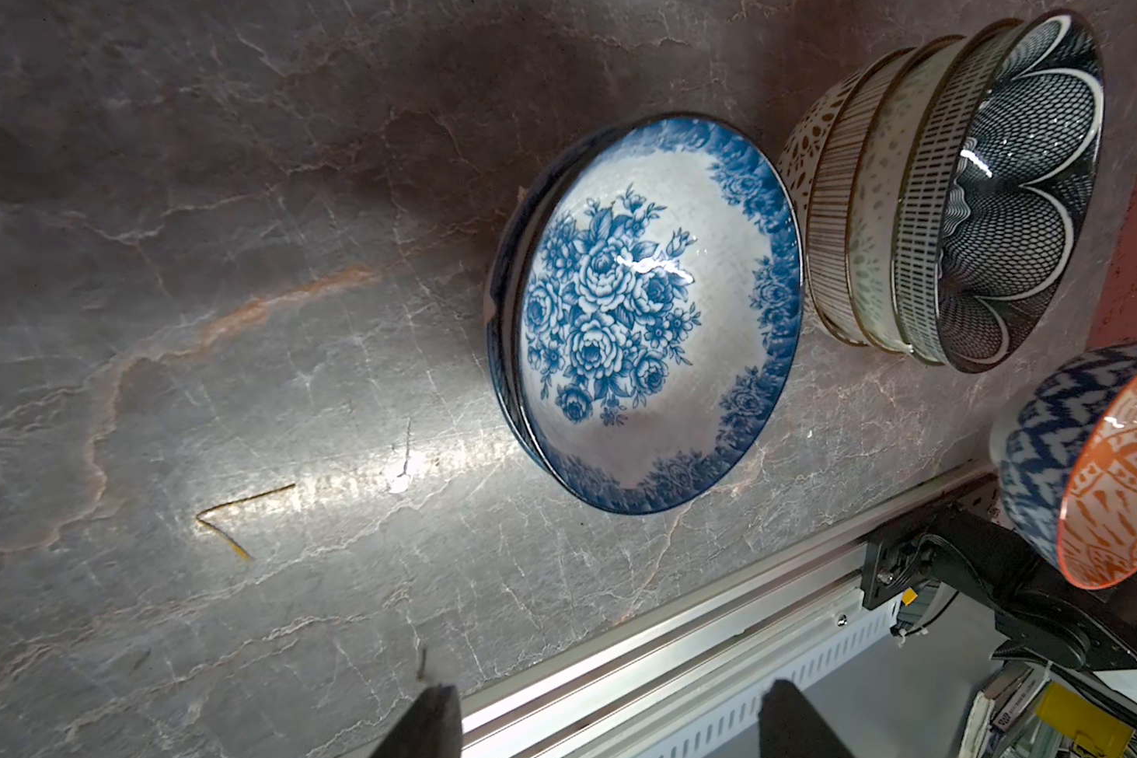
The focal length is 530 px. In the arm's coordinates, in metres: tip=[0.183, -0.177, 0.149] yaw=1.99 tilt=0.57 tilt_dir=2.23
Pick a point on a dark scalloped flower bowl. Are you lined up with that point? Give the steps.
Dark scalloped flower bowl: at (999, 190)
Where the gripper would land: (420, 442)
Offset right in the picture ≈ 0.240 m
Offset up in the picture ≈ 0.088 m
Picture right, in the arm's axes = (cos(yaw), sin(yaw)) = (cos(1.99), sin(1.99)) = (-0.407, 0.913)
Picture up, in the arm's axes = (-sin(yaw), cos(yaw)) = (-0.913, -0.407)
Move = offset right * picture right + offset up * picture up = 0.240 * (-0.407, 0.913) + 0.088 * (-0.913, -0.407) = (-0.178, 0.183) m
Target = tip + move = (0.183, -0.177) + (-0.178, 0.183) = (0.005, 0.006) m
Length of the move = sqrt((-0.178)^2 + 0.183^2) = 0.255 m
Lined up (within 0.02 m)? 0.255 >= 0.02, so no
